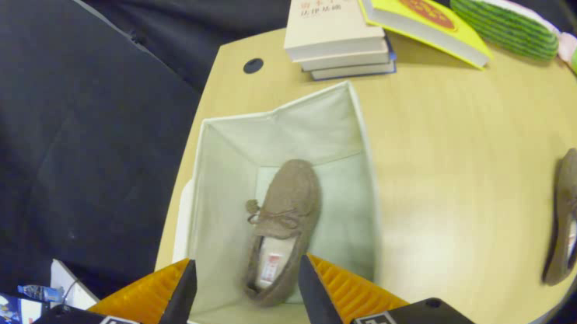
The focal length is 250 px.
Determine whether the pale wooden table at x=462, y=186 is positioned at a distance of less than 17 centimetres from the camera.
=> No.
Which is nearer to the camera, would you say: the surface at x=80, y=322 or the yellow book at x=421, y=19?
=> It's the surface at x=80, y=322.
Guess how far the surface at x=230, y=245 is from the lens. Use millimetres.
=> I'd estimate 322 millimetres.
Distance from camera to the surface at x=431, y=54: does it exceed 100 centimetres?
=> No.
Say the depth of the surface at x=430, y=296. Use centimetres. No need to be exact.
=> Looks like 26 centimetres.
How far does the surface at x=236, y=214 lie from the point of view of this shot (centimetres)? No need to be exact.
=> Roughly 35 centimetres.
